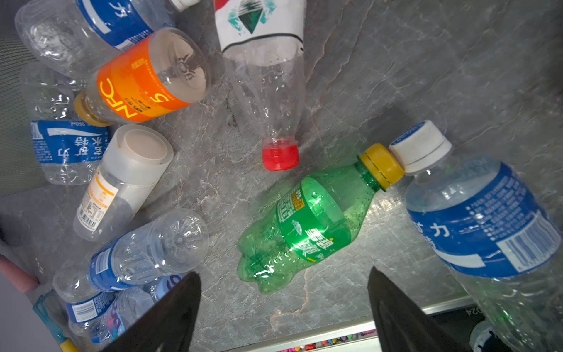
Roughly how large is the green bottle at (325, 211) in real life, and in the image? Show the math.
Physical size: about 15.4 cm
Endpoints: (245, 281), (391, 155)
Size in pixels = sqrt((391 - 245)^2 + (281 - 155)^2) = 193 px
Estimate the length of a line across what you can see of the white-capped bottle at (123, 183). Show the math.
Physical size: about 15.8 cm
Endpoints: (95, 241), (151, 129)
Size in pixels = sqrt((151 - 95)^2 + (241 - 129)^2) = 125 px
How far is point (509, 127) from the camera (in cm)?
14.5
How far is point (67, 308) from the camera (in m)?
0.304
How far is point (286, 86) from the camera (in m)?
0.139
